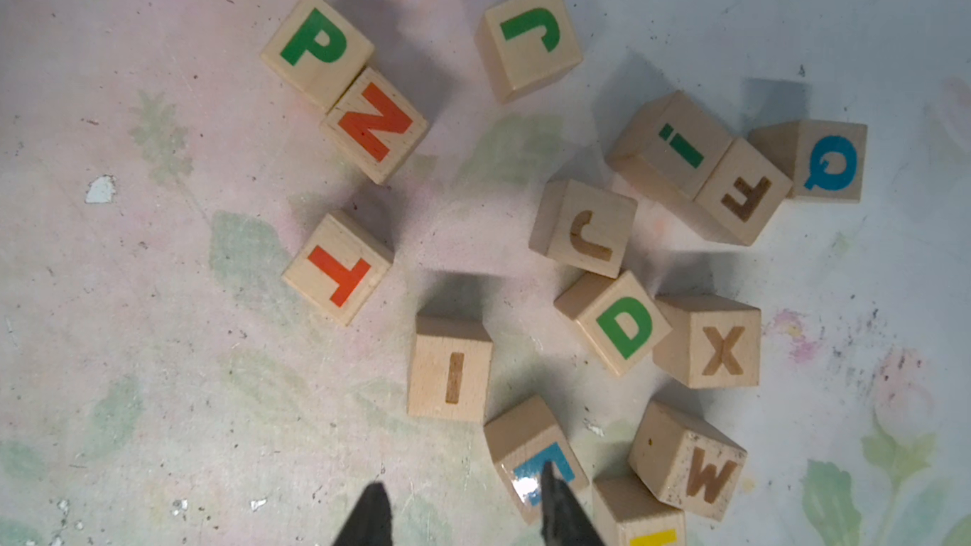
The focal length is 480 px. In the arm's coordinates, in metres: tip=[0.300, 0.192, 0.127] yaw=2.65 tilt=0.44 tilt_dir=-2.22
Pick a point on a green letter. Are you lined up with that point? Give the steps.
Green letter: pixel (626, 305)
Going straight down, the gripper lands at: (437, 361)
Offset right in the image ≈ 0.072 m
Offset up in the image ≈ 0.019 m
Image right, in the arm's axes = (cos(yaw), sin(yaw)) = (cos(2.65), sin(2.65)) = (-0.882, 0.472)
Image up, in the arm's axes = (-sin(yaw), cos(yaw)) = (-0.472, -0.882)
Move = offset right · image right + offset up · image up = 0.072 · (-0.882, 0.472) + 0.019 · (-0.472, -0.882) = (-0.072, 0.017) m
Target = tip + move = (0.300, 0.192) + (-0.072, 0.017) = (0.228, 0.209) m
Length of the move = √((-0.072)² + 0.017²) = 0.074 m
Lined up (within 0.02 m)? 0.074 ≥ 0.02, so no
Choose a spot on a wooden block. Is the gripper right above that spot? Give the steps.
Wooden block: pixel (526, 36)
Going straight down, the gripper lands at: (437, 361)
Offset right in the image ≈ 0.031 m
Offset up in the image ≈ 0.113 m
Image right, in the arm's axes = (cos(yaw), sin(yaw)) = (cos(2.65), sin(2.65)) = (-0.882, 0.472)
Image up, in the arm's axes = (-sin(yaw), cos(yaw)) = (-0.472, -0.882)
Move = offset right · image right + offset up · image up = 0.031 · (-0.882, 0.472) + 0.113 · (-0.472, -0.882) = (-0.081, -0.085) m
Target = tip + move = (0.300, 0.192) + (-0.081, -0.085) = (0.219, 0.107) m
Length of the move = √((-0.081)² + (-0.085)²) = 0.117 m
Lined up (within 0.02 m)? 0.117 ≥ 0.02, so no
